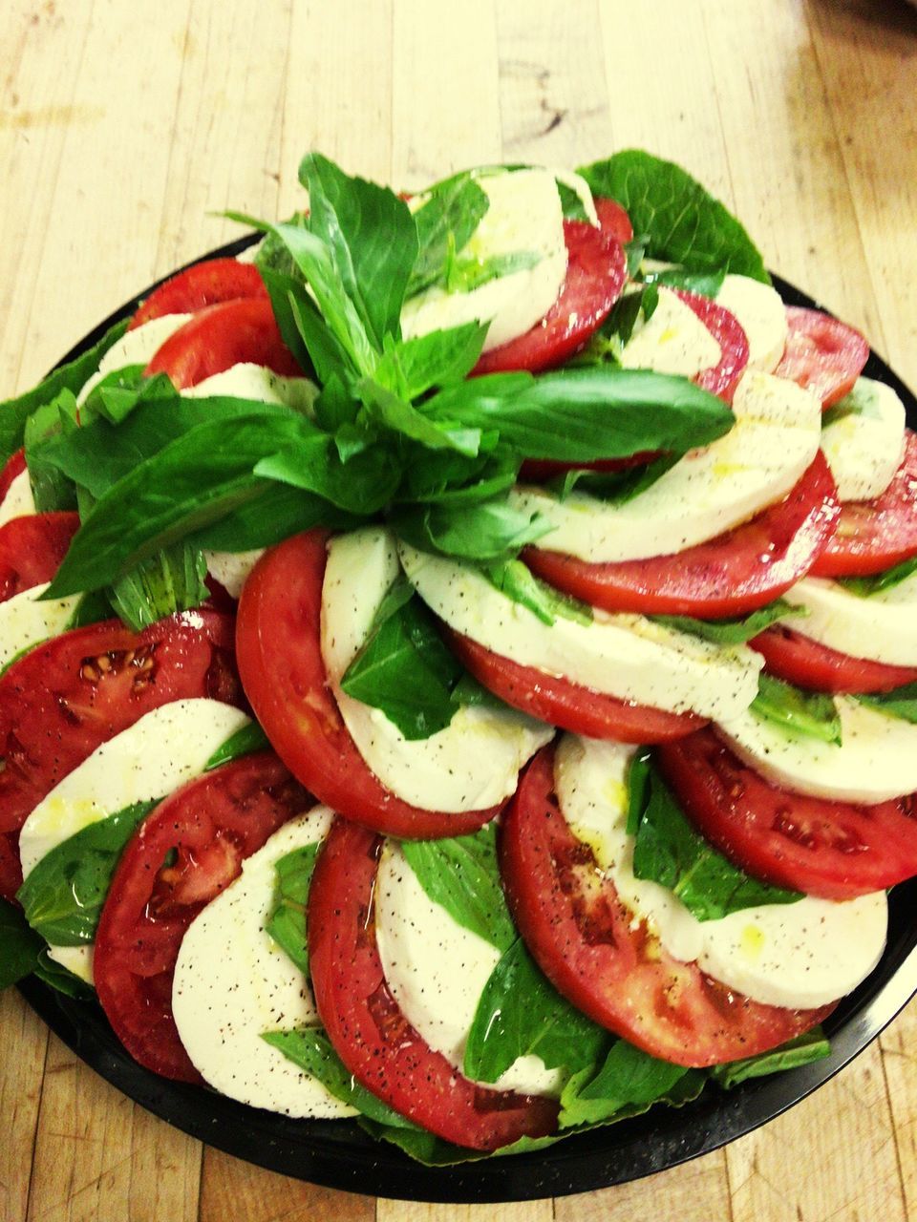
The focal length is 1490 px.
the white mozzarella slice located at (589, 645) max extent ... 7.1 centimetres
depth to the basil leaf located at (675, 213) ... 39.7 centimetres
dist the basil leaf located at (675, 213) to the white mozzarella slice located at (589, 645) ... 15.8 centimetres
